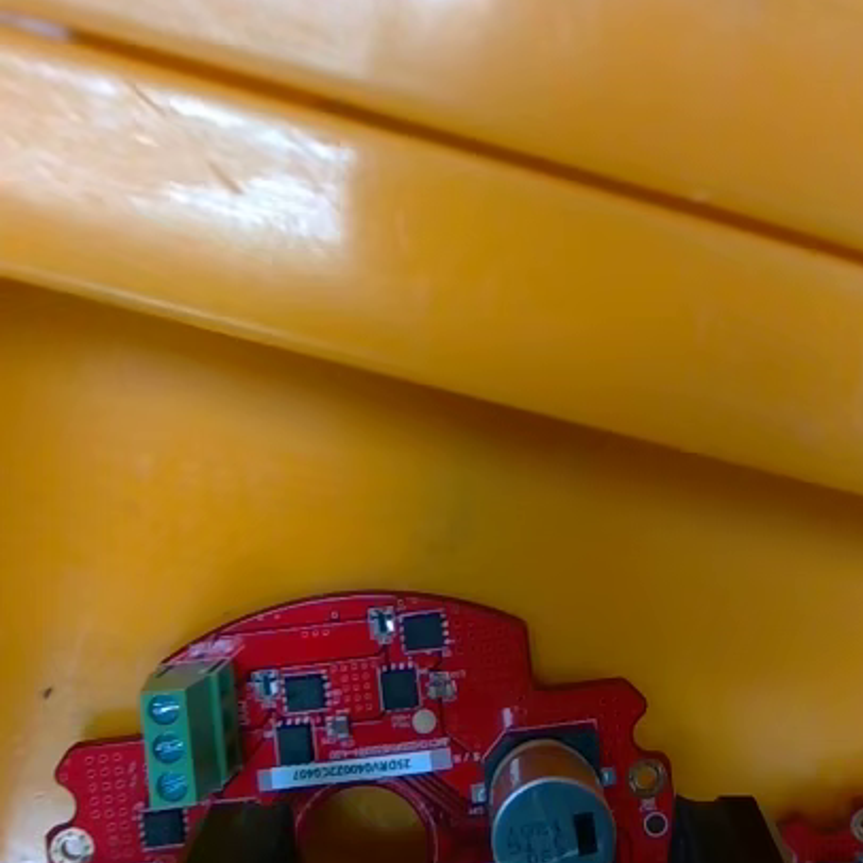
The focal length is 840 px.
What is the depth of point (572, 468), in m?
0.121
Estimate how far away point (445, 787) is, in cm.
12.3
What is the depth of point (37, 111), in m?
0.051
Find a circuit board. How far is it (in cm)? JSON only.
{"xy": [428, 708], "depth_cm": 12.3}
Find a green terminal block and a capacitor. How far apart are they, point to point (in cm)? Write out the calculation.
Green terminal block: pixel (188, 730), depth ≈ 10.8 cm
Capacitor: pixel (549, 815), depth ≈ 10.7 cm
Difference across the image ≈ 4.8 cm
Depth difference = 10.8 - 10.7 = 0.1 cm
Straight-line distance = sqrt(difference across the image^2 + depth difference^2) = sqrt(4.8^2 + 0.1^2) = 4.8 cm
